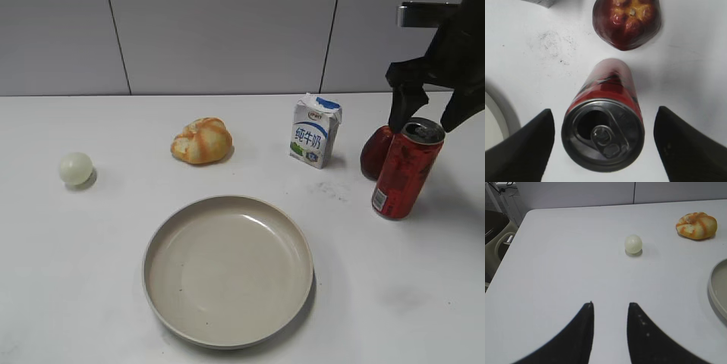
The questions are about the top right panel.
How far from the tips of my gripper is the dark red apple-like fruit at 626,20? Roughly is fine. Reply in plain English.
=> Straight-line range from the fingertips to the dark red apple-like fruit at 626,20: 9 cm.
